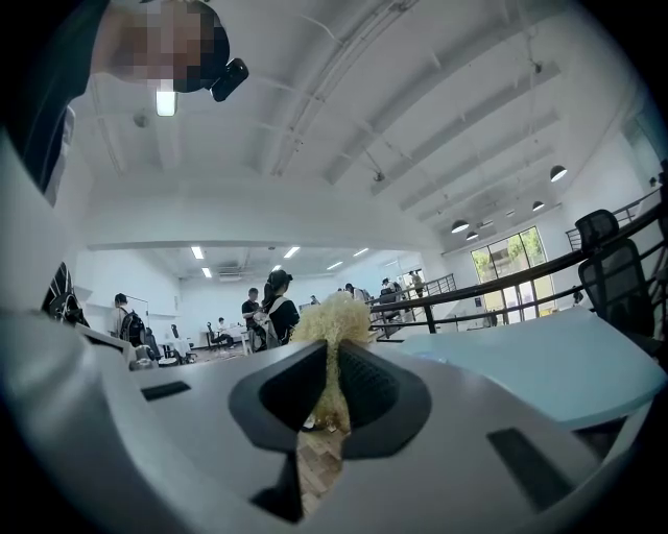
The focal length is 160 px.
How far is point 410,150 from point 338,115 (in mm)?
1955

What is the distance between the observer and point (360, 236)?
137.11 inches

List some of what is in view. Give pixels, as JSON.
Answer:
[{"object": "sponge", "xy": [331, 318]}]

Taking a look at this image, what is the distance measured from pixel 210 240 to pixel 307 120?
2.045 meters

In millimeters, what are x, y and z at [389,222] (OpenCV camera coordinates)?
(1663, -1134, 4504)

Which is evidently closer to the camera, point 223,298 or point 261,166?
point 261,166

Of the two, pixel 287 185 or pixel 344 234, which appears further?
pixel 344 234

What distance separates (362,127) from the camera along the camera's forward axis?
6.665 ft

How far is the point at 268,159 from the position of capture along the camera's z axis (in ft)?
6.805

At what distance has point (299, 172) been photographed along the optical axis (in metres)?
2.859

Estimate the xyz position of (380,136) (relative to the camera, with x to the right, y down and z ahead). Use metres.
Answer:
(0.769, -2.097, 2.168)

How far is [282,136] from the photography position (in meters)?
1.776

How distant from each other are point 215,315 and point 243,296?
1.397m

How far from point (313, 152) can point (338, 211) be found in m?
1.281

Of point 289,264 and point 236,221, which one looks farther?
point 289,264

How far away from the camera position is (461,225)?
11.554 ft

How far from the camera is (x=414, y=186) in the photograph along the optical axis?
13.774ft

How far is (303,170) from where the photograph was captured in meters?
2.837
